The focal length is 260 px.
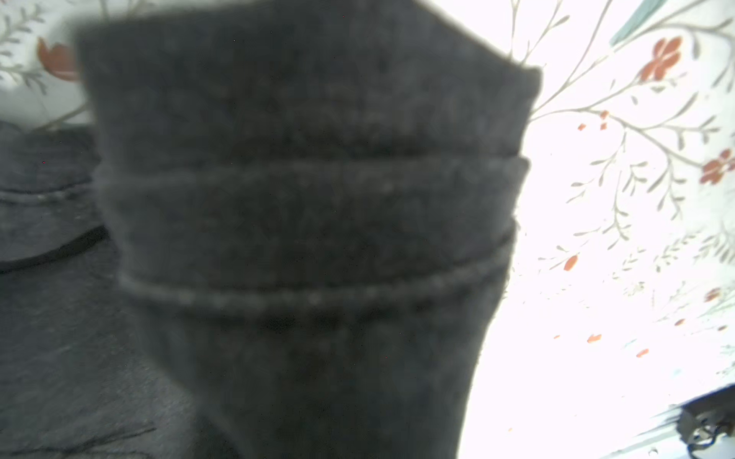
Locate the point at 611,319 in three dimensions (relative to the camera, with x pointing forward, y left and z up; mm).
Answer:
(177, -175, -60)

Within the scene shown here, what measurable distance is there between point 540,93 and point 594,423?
0.31m

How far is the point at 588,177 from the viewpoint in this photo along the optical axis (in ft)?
0.41

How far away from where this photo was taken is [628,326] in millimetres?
183

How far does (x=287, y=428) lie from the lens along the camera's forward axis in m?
0.06

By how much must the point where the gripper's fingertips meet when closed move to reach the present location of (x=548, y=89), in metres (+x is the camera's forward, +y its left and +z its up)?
(0.010, -0.077, 0.103)

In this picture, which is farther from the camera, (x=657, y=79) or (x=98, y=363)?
(x=657, y=79)

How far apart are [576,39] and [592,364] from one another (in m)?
0.22

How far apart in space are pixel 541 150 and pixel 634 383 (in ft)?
0.80

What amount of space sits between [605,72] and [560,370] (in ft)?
0.64

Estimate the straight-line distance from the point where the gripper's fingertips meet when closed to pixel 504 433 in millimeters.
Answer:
223

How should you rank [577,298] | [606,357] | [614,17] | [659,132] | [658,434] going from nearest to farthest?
[614,17], [659,132], [577,298], [606,357], [658,434]

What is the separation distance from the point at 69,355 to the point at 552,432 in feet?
1.15

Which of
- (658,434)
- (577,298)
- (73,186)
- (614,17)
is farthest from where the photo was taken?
(658,434)

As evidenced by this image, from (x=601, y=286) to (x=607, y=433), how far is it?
0.21 m

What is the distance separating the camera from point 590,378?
0.21 m

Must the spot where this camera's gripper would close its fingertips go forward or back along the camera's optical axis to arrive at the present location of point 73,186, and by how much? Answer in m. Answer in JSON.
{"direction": "back", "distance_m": 0.021}

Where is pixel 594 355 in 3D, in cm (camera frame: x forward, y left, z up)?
(19.4, -17.9, -9.1)

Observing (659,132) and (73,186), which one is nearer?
(73,186)

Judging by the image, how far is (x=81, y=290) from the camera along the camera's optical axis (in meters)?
0.08

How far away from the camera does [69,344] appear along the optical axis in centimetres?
8.6

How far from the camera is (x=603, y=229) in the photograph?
0.14 m

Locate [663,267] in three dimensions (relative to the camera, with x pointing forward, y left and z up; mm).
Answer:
(161, -192, -24)

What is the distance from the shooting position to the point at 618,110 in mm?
113

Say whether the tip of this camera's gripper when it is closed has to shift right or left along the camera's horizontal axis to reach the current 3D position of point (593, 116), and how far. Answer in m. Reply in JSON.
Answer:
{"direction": "right", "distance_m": 0.102}

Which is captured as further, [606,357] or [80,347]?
[606,357]

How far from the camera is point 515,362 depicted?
184mm
